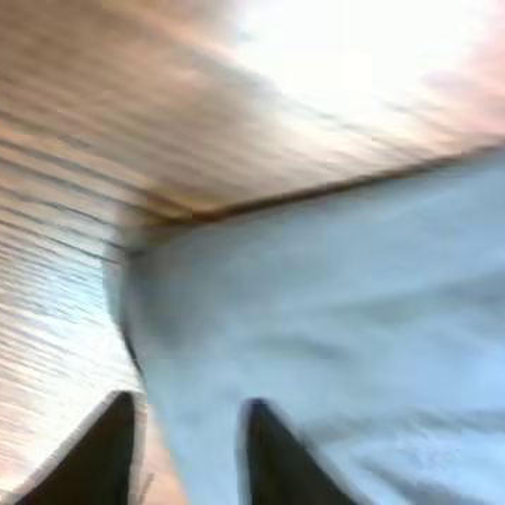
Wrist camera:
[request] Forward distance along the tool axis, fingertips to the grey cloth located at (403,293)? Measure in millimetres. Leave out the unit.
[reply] 66
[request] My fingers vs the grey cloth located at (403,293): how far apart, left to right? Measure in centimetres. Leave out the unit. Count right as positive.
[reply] +7.4
